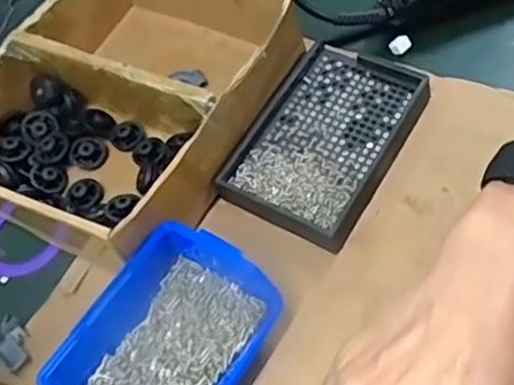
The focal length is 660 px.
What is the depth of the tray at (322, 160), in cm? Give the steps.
Opposite edges: (375, 57), (274, 225)
True span ≈ 13.3 cm
Span in the image = √((375 − 274)² + (225 − 57)²) = 196 px
Depth = focal length × true span ÷ span in the image = 660 × 13.3 ÷ 196 = 44.8 cm
